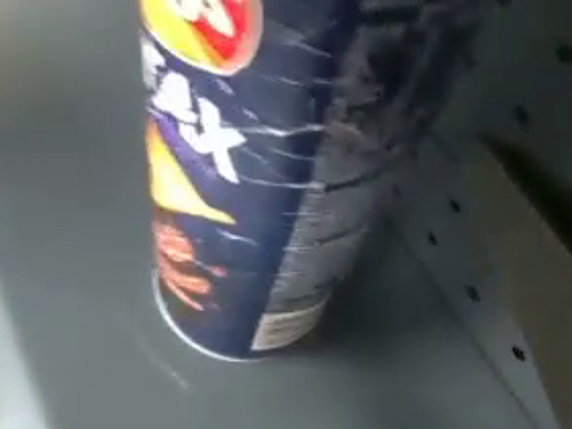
What is the distance between the camera and the can at [278, 90]?
[1] 19 centimetres
[2] 13 centimetres
2
depth of the point at [103, 217]
[1] 28 centimetres
[2] 14 centimetres
[3] 7 centimetres
1
The point at [315, 223] and the point at [164, 270]: which one is nearer to the camera?
[1] the point at [164, 270]
[2] the point at [315, 223]
2
